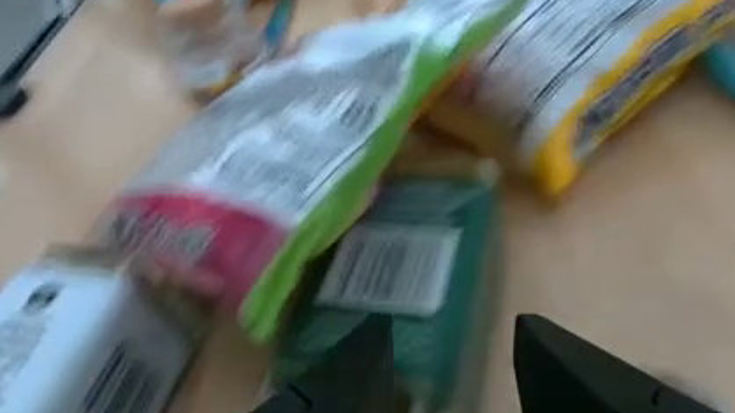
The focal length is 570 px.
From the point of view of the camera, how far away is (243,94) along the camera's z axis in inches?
7.26

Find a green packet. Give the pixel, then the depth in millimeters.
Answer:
(403, 278), 129 millimeters

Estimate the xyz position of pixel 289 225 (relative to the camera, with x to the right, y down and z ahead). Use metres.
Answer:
(-0.015, 0.004, 0.113)

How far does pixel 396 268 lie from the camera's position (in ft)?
0.43

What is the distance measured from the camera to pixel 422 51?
0.427ft

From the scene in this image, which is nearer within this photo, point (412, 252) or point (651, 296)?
point (412, 252)

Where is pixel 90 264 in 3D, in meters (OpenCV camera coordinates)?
(-0.078, 0.017, 0.163)

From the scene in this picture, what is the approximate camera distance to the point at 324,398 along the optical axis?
7.0 centimetres

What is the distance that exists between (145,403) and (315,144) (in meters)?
0.09

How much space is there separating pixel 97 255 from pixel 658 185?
0.18 metres

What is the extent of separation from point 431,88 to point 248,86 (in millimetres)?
77

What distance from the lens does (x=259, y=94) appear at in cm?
17.3

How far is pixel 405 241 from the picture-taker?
5.39 inches

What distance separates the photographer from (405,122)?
0.422 feet

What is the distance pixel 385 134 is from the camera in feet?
0.41

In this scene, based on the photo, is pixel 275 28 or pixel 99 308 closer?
pixel 99 308

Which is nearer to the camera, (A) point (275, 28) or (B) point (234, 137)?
(B) point (234, 137)

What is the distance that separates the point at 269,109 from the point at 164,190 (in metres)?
0.03
